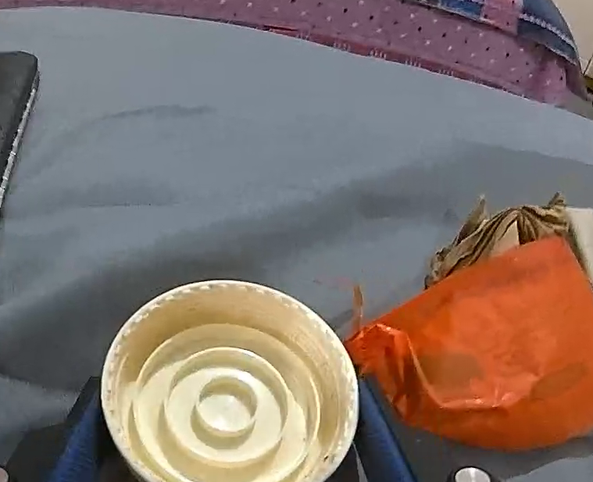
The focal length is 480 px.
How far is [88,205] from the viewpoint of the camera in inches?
6.07

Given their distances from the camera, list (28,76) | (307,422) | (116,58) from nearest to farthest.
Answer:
(307,422)
(28,76)
(116,58)

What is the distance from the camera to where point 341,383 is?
11.3 cm

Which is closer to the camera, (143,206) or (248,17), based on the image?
(143,206)

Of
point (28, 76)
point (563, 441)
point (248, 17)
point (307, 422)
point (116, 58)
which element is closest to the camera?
point (307, 422)

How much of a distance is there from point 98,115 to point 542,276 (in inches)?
7.07

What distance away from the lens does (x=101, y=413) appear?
0.314 feet

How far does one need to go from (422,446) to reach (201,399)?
52 millimetres

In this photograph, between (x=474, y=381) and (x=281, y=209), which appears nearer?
(x=474, y=381)

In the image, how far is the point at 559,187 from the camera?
0.728 ft

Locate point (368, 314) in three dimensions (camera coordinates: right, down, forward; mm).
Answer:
(23, 23, 153)

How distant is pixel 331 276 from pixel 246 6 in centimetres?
81.6

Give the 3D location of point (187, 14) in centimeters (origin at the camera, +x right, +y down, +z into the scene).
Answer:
(-19.6, -43.6, 83.5)

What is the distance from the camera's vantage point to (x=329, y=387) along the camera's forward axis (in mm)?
114

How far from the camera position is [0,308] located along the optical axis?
111 millimetres

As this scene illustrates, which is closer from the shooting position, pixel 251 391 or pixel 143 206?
pixel 251 391

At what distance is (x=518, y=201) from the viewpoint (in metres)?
0.209

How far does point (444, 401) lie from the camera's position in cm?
12.1

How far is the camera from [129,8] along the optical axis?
2.679 feet

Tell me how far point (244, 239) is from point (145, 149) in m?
0.059

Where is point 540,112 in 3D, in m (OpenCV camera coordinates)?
(0.171, -0.089, 0.296)

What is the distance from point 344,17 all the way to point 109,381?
888mm

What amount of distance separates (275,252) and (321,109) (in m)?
0.095
